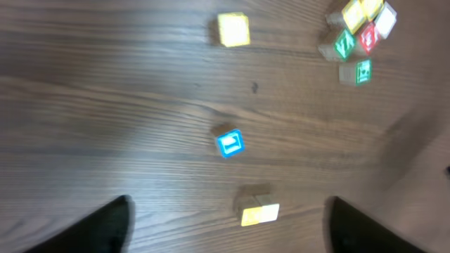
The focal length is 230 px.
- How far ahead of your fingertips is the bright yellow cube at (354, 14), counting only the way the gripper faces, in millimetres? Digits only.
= 257
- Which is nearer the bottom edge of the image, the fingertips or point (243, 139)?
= The fingertips.
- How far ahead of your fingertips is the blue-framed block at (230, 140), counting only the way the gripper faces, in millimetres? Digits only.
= 177
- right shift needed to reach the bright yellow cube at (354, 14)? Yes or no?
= Yes.
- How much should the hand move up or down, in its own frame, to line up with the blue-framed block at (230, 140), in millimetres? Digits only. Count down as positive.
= 68
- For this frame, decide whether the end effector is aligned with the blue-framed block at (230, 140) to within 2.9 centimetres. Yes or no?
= No.
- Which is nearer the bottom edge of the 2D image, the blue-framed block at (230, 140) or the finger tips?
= The finger tips.
